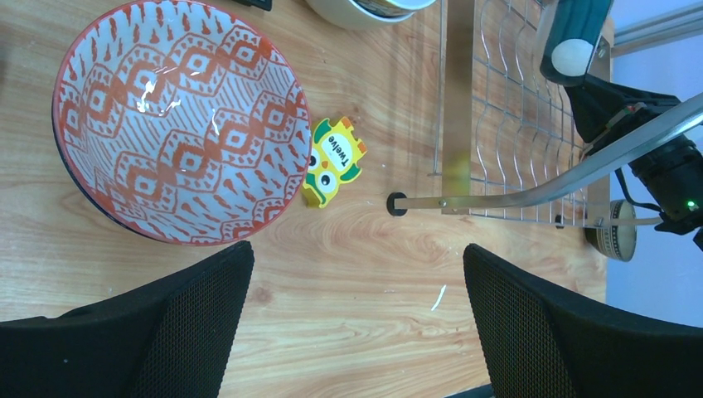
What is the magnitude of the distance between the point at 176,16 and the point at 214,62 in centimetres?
3.6

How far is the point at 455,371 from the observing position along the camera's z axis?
1.339 feet

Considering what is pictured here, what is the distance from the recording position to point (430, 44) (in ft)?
1.271

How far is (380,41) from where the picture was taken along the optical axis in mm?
341

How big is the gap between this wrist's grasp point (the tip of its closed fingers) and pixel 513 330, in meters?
0.069

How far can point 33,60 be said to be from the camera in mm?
185

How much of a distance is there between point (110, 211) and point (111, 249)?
7.4cm

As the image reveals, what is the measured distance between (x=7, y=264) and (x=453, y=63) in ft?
1.087

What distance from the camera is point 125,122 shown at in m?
0.186

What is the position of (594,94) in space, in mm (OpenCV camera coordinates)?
(272, -125, 406)

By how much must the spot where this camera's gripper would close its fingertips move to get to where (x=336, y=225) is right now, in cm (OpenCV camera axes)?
(-1.7, 0.1, 15.7)

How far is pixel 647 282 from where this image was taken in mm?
716

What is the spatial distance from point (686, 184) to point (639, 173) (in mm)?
42

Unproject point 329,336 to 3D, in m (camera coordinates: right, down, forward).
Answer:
(-0.024, 0.112, 0.300)

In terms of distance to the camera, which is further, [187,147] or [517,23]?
[517,23]

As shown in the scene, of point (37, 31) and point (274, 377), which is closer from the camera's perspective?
point (37, 31)

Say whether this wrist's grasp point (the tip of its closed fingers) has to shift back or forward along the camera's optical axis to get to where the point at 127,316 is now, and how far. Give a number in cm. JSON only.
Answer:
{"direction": "back", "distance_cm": 7.9}

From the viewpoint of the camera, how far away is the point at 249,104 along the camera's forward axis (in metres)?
0.220

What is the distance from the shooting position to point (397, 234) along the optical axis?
0.352 m

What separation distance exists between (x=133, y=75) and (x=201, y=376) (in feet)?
0.518

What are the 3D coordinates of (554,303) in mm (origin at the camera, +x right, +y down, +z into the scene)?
(46, 23, 83)

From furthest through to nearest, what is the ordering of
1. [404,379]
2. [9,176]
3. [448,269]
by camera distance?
[448,269] → [404,379] → [9,176]

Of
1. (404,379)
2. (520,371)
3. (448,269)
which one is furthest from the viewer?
(448,269)

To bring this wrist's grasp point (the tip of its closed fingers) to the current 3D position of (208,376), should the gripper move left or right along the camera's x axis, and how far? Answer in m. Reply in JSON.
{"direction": "left", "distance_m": 0.044}

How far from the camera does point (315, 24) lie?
29.5 cm

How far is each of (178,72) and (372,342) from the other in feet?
0.873

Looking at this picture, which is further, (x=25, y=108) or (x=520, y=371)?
(x=25, y=108)
